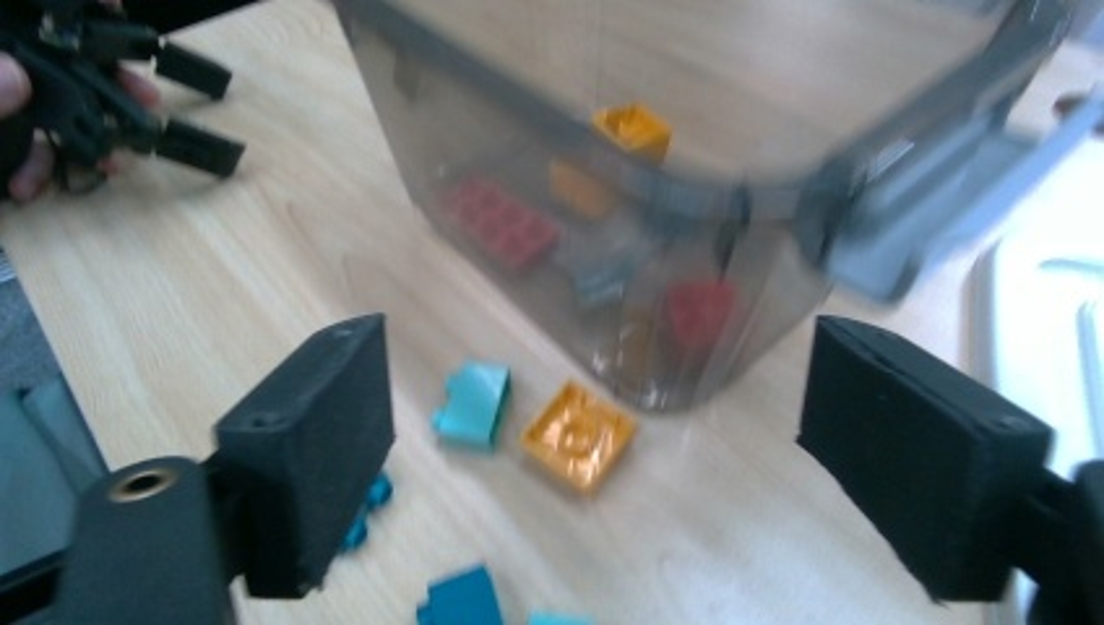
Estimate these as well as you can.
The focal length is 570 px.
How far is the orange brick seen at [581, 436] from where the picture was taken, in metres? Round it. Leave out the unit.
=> 0.21
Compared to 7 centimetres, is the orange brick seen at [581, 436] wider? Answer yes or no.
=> No.
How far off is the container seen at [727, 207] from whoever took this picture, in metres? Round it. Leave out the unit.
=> 0.11
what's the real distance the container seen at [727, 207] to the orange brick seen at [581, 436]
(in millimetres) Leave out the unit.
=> 122
